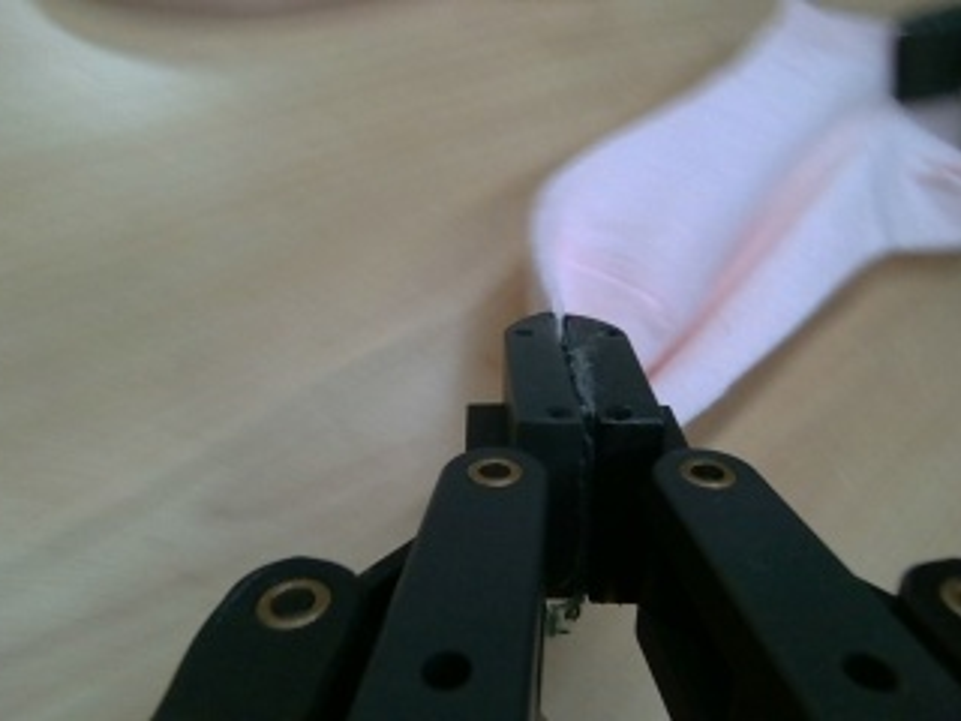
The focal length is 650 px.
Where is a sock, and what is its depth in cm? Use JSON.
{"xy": [728, 208], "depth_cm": 17.0}
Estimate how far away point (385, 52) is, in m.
0.167
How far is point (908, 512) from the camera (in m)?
0.148
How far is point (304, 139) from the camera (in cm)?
14.6
